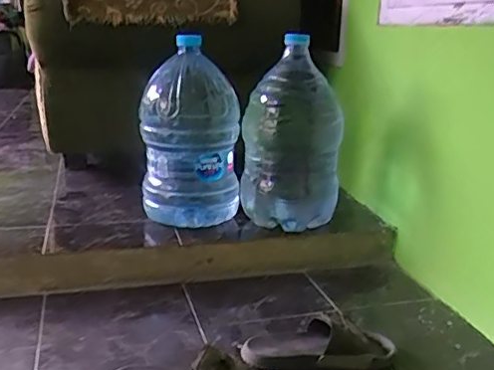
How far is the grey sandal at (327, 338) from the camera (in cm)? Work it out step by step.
Endpoints: (240, 346), (396, 347)
True size ~ 27.5 cm
Size in the image = sqrt((396 - 240)**2 + (347 - 346)**2) = 156 px
Focal length ~ 560 px
Distance = focal length * true size / size in the image = 560 * 27.5 / 156 = 98.7 cm
